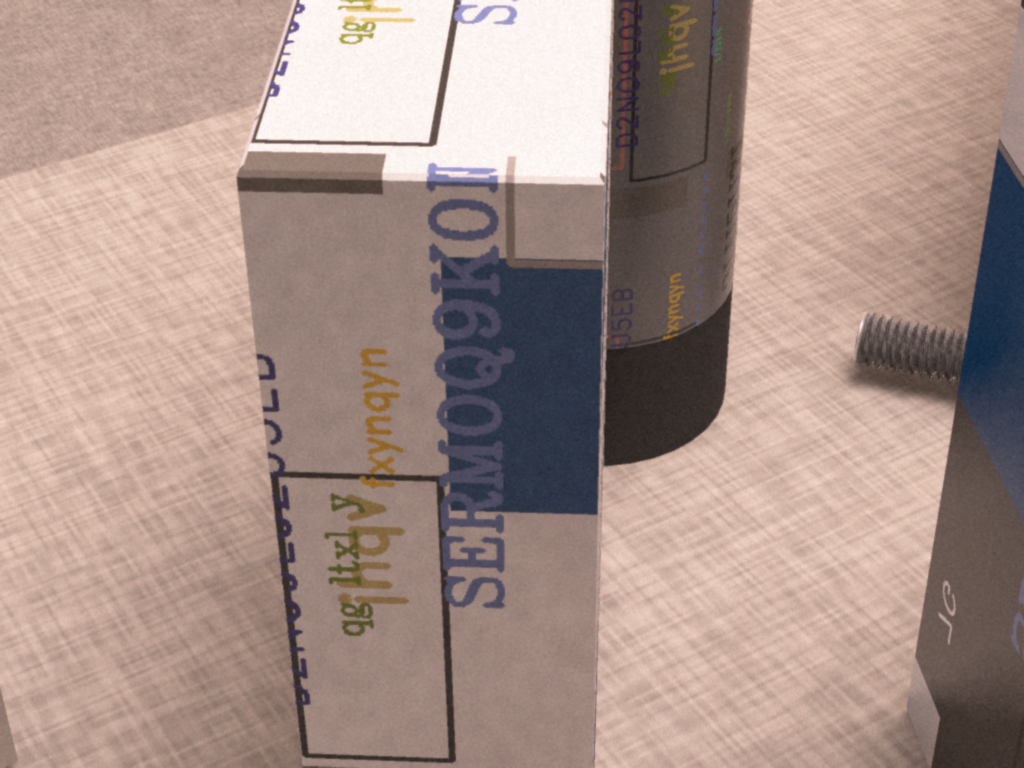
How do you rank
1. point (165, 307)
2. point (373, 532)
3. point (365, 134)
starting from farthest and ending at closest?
point (165, 307), point (373, 532), point (365, 134)

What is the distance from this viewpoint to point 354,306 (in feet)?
0.971

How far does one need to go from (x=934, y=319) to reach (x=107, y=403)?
0.247 metres

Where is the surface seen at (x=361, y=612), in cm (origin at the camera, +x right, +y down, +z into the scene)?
(-2.6, 4.0, 33.5)

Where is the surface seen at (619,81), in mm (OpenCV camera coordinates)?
(26, -72, 461)

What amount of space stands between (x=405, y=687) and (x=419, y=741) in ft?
0.046

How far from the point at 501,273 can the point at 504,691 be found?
0.090m

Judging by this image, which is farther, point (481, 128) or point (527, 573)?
point (527, 573)

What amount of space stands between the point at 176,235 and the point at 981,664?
32.4 cm

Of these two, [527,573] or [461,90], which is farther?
[527,573]

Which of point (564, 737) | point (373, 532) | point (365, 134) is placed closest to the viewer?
point (365, 134)

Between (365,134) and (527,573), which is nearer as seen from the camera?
(365,134)

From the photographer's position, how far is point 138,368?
1.873ft

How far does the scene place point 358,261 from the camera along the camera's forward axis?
29.1 cm

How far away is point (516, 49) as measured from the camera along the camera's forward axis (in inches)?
12.28

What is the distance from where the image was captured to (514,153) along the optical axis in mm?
286

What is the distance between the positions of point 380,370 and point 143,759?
7.24 inches

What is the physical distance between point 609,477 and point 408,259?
0.247 metres

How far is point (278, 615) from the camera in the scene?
48.8cm

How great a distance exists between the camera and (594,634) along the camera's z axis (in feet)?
1.100

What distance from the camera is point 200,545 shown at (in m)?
0.509

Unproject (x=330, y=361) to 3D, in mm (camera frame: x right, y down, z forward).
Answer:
(-28, -4, 303)

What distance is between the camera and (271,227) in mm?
288
